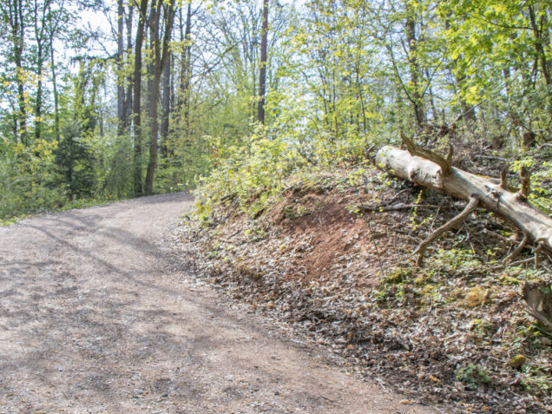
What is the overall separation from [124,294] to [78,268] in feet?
5.41

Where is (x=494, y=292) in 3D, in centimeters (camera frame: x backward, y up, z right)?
(-536, -100, 250)

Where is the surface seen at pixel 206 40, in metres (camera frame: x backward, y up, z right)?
(-28.83, 10.23, -4.39)

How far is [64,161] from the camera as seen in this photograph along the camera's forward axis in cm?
1675

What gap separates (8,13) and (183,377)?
23.2 meters

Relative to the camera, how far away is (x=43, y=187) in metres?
15.5

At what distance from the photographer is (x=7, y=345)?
15.4ft

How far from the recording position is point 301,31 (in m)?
10.6

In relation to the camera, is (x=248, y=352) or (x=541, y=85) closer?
(x=248, y=352)

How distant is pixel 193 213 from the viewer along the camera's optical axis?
11.8m

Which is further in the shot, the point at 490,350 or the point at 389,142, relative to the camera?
the point at 389,142

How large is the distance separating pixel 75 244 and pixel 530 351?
841 centimetres

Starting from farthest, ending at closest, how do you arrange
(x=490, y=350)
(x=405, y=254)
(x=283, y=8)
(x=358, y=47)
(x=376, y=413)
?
1. (x=283, y=8)
2. (x=358, y=47)
3. (x=405, y=254)
4. (x=490, y=350)
5. (x=376, y=413)

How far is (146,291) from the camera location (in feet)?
22.9

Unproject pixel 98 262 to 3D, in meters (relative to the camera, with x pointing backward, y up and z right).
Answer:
(-8.30, -1.04, -3.33)

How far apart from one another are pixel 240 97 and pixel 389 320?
2123 cm

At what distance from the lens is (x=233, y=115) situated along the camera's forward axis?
79.6 ft

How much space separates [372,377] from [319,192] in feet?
14.8

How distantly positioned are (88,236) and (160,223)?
2.08 m

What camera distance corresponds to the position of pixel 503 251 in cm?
630

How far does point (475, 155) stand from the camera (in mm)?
8401

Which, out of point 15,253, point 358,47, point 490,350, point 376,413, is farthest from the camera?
point 358,47

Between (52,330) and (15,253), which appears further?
(15,253)
